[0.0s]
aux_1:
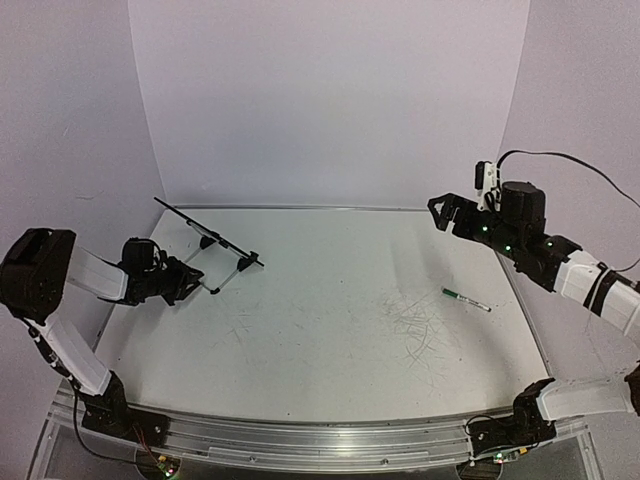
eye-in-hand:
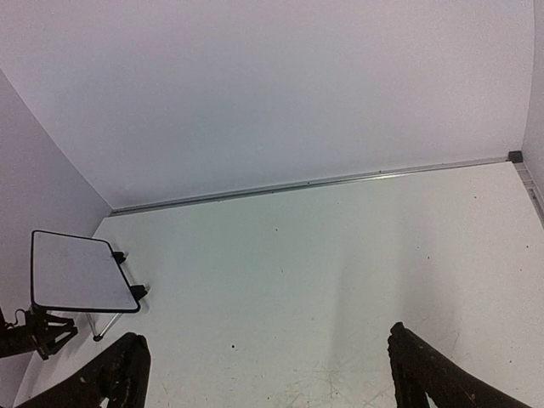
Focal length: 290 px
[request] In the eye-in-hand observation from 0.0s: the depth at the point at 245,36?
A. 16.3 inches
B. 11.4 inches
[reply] A
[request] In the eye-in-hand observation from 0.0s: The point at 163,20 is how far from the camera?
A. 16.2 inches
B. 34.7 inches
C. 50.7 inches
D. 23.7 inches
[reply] A
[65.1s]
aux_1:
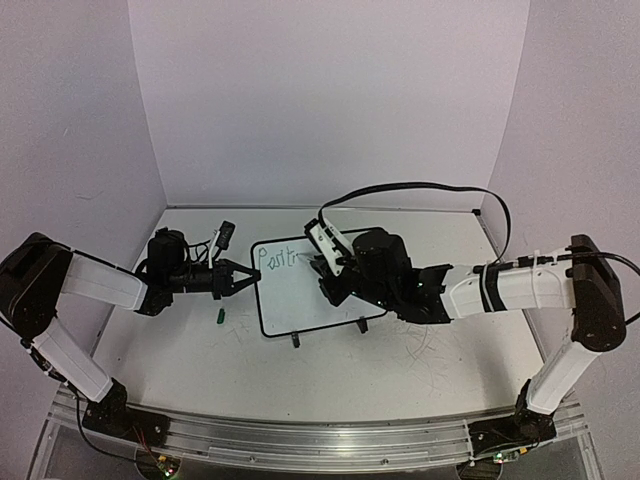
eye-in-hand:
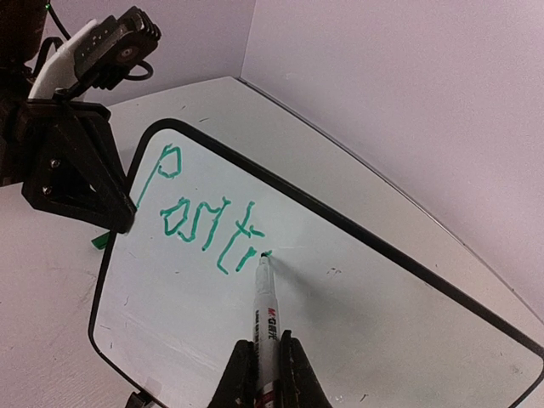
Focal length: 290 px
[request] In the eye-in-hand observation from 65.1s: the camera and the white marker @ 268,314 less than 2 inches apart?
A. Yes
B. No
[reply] B
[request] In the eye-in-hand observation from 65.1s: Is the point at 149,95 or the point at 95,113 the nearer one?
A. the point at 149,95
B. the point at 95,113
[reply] B
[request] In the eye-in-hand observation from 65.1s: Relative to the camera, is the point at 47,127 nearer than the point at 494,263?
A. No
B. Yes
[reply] B
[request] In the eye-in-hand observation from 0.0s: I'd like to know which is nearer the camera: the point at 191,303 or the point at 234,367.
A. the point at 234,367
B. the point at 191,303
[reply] A
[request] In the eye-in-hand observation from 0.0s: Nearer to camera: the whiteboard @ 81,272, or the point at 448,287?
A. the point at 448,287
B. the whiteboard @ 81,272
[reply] A
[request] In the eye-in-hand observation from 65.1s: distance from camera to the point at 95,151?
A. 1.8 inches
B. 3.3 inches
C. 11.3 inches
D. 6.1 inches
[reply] D
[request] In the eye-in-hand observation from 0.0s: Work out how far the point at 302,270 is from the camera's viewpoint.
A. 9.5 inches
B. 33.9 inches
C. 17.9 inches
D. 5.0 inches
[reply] C
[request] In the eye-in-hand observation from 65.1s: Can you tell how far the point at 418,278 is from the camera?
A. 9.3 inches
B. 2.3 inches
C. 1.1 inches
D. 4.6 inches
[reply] D
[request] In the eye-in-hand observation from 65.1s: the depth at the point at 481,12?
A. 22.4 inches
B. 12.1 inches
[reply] B
